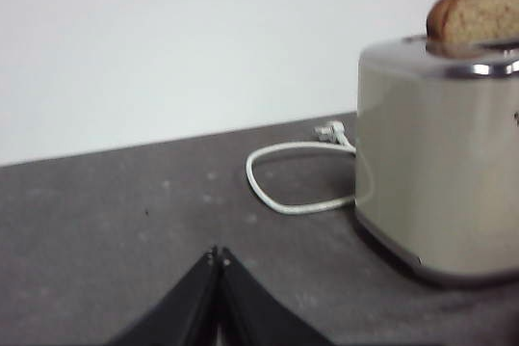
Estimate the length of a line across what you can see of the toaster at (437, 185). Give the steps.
Physical size ≈ 16.9 cm
Edges: (437, 56), (437, 279)
Size in the image = 279 - 56 = 223 px
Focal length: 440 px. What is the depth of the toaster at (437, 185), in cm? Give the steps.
Depth = focal length · physical size / size in the image = 440 · 16.9 / 223 = 33.3 cm
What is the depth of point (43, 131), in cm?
74.8
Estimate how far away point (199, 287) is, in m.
0.103
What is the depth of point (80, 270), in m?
0.438
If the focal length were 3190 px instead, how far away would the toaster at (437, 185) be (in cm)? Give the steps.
Depth = focal length · physical size / size in the image = 3190 · 16.9 / 223 = 241.8 cm
